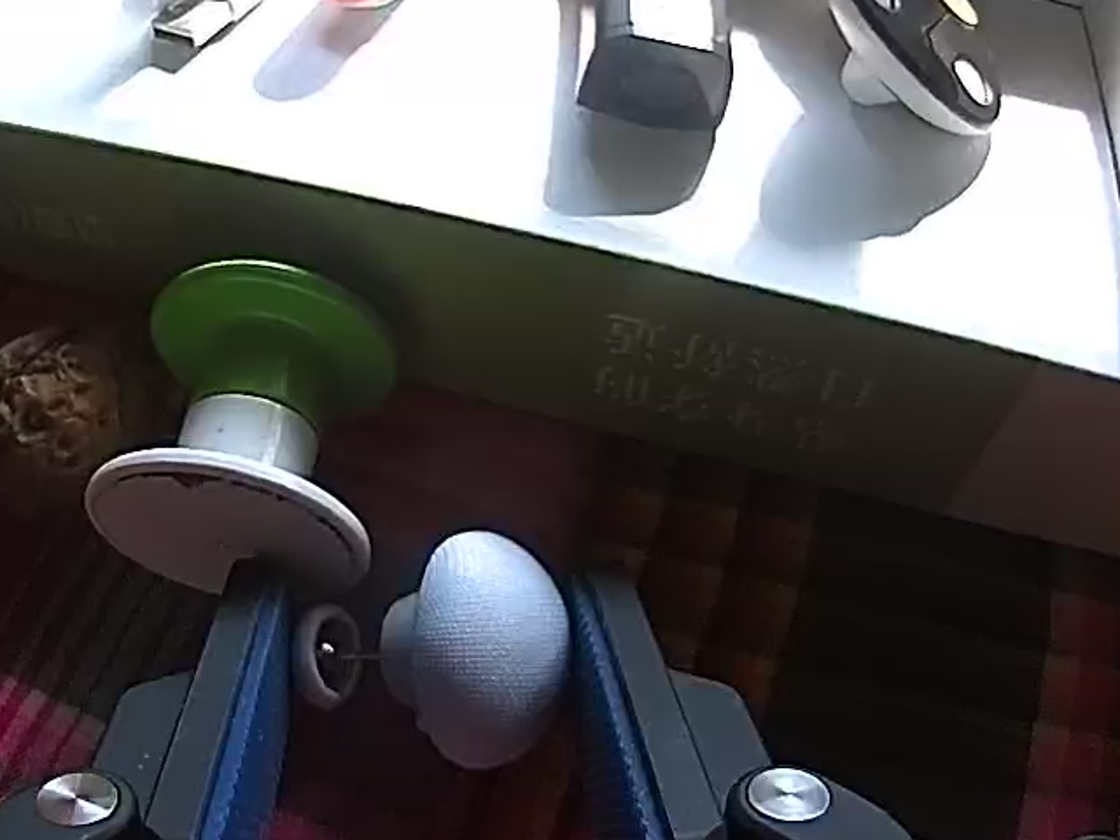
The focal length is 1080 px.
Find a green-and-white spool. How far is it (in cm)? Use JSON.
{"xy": [270, 392], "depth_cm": 12.7}
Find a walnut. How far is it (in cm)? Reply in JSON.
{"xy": [34, 410], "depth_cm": 13.0}
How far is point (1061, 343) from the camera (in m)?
0.15
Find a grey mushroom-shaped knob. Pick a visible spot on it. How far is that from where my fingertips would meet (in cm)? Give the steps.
Where the fingertips would meet: at (425, 618), depth ≈ 12.9 cm
Grey mushroom-shaped knob: at (489, 655), depth ≈ 10.4 cm
Forward = object depth − fingertip depth = 10.4 − 12.9 = -2.5 cm
Right of the fingertips ≈ 0.6 cm
Down from the fingertips ≈ -0.3 cm
Straight-line distance = √(forward² + right² + down²) = √((-2.5)² + 0.6² + (-0.3)²) = 2.6 cm
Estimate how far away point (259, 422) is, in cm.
12.3
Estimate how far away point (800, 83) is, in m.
0.19
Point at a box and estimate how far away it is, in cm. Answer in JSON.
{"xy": [777, 392], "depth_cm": 12.7}
